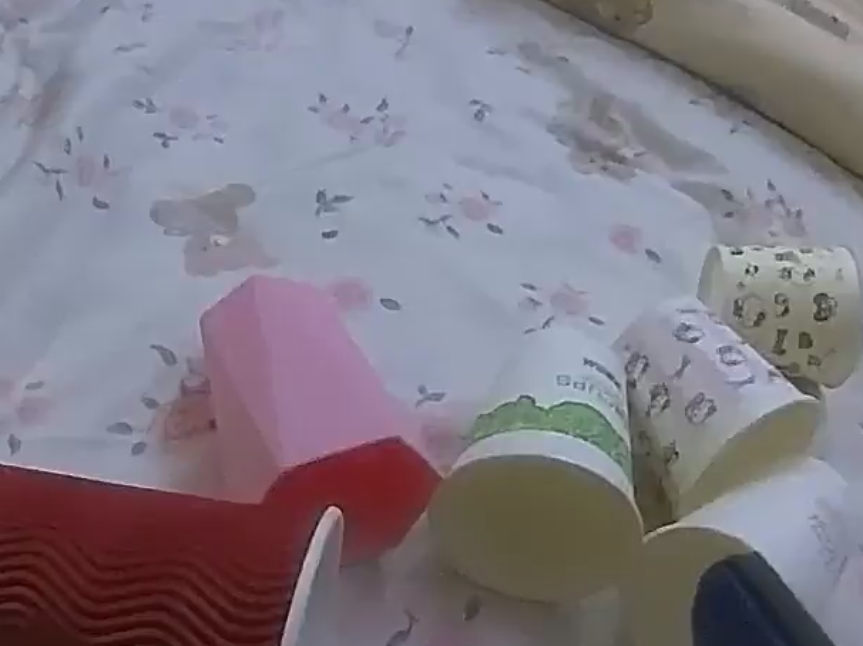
> Exchanging the pink cup near [311, 423] with the pale printed cup near [793, 300], does the pale printed cup near [793, 300] travel toward the image's left or right side?
left
> If this photo were rotated a quarter turn clockwise, which part would the red ribbed cup near [128, 615] end up in, bottom or top?
top
> Suppose the image is rotated 180 degrees. Which of the pink cup near [311, 423] or the pale printed cup near [793, 300] would end up nearer the top edge?
the pink cup
> Reading the scene left to right like a line of text, which comes first, the pink cup near [311, 423] or the red ribbed cup near [128, 615]?
the red ribbed cup
> First claim: the pale printed cup near [793, 300] is nearer the camera than the red ribbed cup near [128, 615]. Second claim: the red ribbed cup near [128, 615] is nearer the camera than the pale printed cup near [793, 300]. Which is true, the second claim or the first claim?
the second claim
> Suppose the photo is turned upside down. Does the pale printed cup near [793, 300] end up nearer the top than the pink cup near [311, 423]?
no
